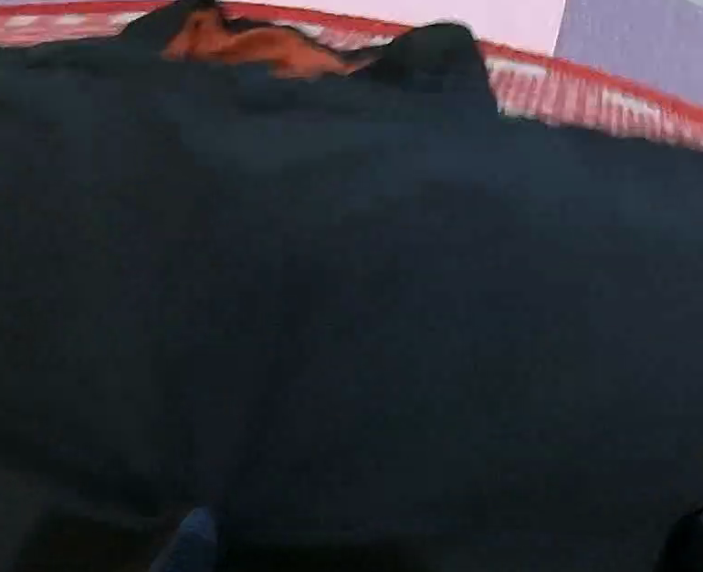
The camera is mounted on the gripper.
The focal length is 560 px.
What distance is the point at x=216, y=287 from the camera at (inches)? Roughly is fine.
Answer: 6 in, roughly.
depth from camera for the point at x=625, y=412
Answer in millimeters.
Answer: Its depth is about 111 mm.
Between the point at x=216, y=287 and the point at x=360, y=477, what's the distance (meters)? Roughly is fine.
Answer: Estimated: 0.06 m.
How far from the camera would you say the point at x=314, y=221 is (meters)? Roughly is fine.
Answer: It's 0.15 m away.
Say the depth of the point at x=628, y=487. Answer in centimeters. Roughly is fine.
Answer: The camera is 10 cm from the point at x=628, y=487.
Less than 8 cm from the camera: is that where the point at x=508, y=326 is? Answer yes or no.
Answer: No
